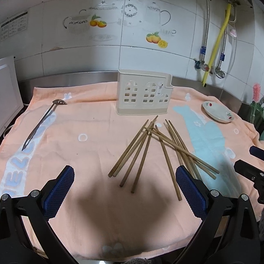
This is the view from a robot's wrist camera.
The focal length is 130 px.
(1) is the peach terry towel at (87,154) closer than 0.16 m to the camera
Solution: No.
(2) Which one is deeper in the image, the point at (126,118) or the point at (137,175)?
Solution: point at (126,118)
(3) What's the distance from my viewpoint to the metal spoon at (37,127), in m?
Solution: 0.294
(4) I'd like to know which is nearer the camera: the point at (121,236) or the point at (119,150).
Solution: point at (121,236)
